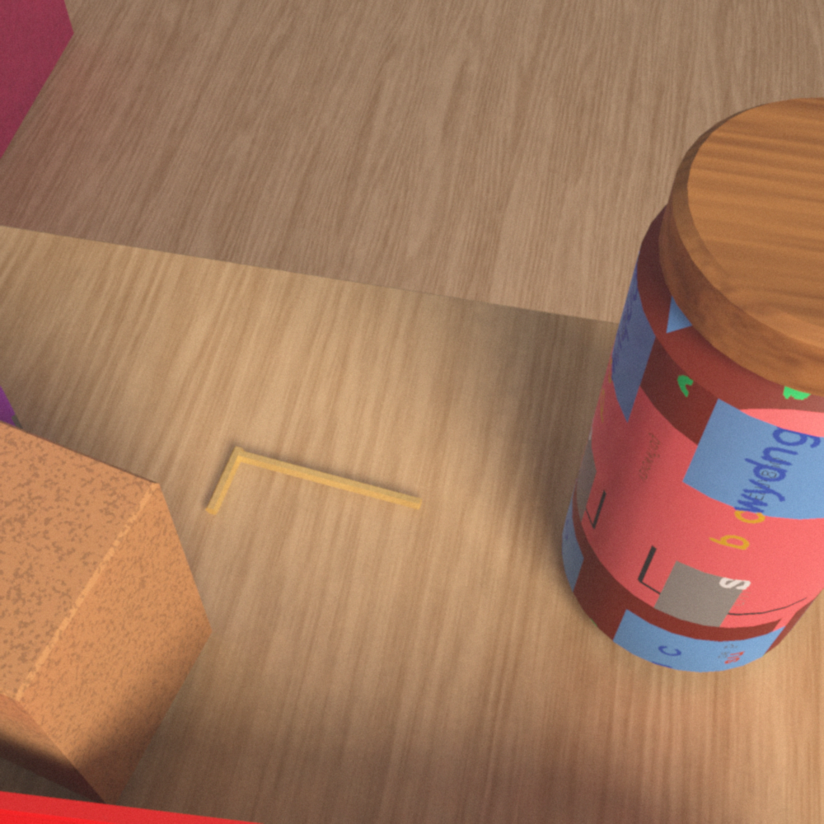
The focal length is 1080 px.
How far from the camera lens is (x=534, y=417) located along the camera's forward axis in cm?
30.5

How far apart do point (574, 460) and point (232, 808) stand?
12.6 cm

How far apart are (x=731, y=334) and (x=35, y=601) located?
12.7 centimetres

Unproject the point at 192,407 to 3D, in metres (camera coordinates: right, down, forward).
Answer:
(-0.062, -0.001, 0.305)

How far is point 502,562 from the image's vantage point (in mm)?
279

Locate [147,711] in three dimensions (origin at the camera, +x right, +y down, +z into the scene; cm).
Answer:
(-5.9, 6.7, 24.3)

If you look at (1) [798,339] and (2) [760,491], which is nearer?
(1) [798,339]

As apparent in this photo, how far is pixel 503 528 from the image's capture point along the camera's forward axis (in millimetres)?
285

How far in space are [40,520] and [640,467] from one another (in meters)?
0.11

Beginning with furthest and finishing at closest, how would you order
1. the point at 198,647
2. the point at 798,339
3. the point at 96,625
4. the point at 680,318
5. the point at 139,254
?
the point at 139,254
the point at 198,647
the point at 96,625
the point at 680,318
the point at 798,339

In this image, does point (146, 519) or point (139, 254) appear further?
point (139, 254)

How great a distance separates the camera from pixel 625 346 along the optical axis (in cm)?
19.9

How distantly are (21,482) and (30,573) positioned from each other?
0.78 inches

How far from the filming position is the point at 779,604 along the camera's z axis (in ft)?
0.75

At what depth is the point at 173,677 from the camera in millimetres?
252

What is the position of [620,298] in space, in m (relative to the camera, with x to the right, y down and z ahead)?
(0.281, -0.153, 1.461)

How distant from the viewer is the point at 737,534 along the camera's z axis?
0.20 m

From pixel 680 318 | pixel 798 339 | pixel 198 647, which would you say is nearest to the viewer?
pixel 798 339

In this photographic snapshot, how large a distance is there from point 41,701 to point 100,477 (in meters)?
0.04

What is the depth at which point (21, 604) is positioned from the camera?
0.629ft

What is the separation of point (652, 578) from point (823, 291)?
0.09m

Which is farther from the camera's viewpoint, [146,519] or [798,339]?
[146,519]

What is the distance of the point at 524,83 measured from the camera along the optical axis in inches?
67.05
